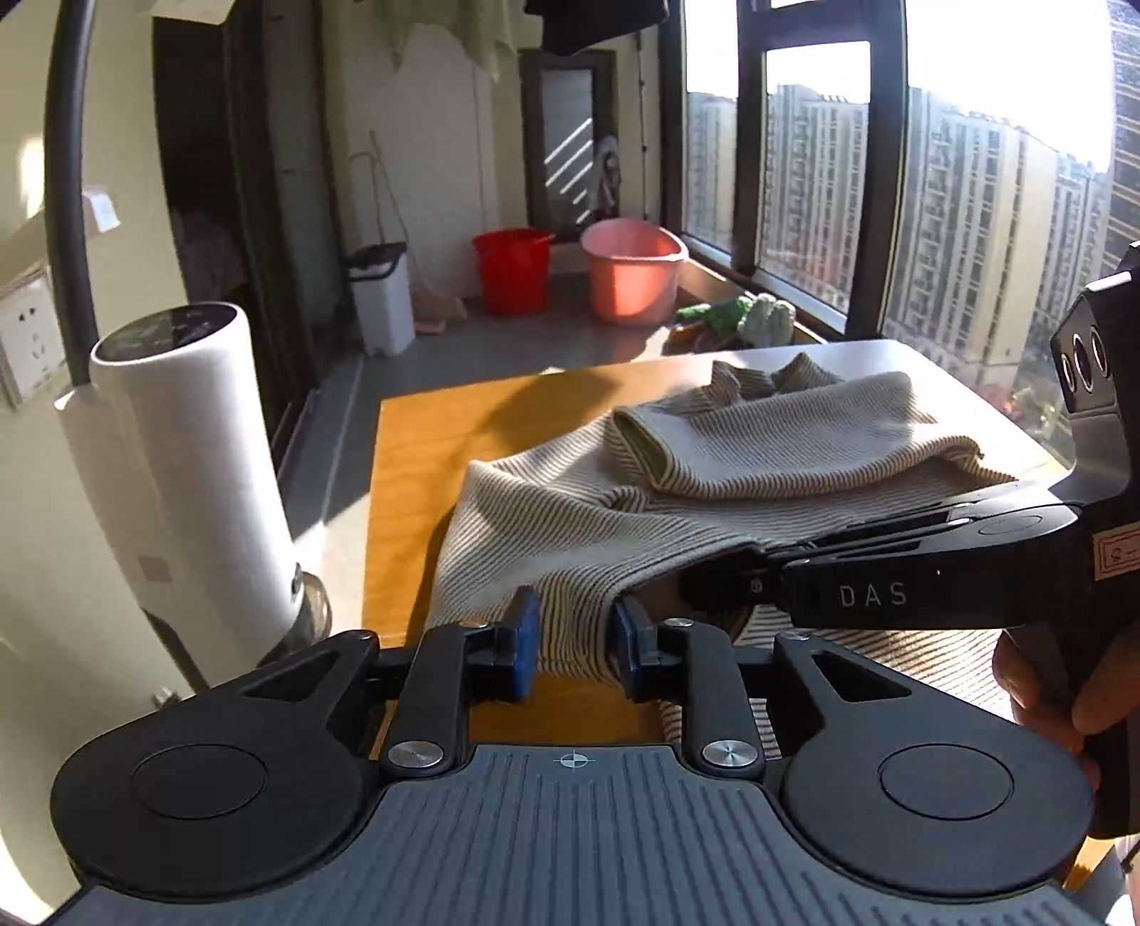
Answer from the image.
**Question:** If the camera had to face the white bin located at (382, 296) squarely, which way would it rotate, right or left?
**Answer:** left

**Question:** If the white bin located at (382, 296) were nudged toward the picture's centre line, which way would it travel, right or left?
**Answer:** right

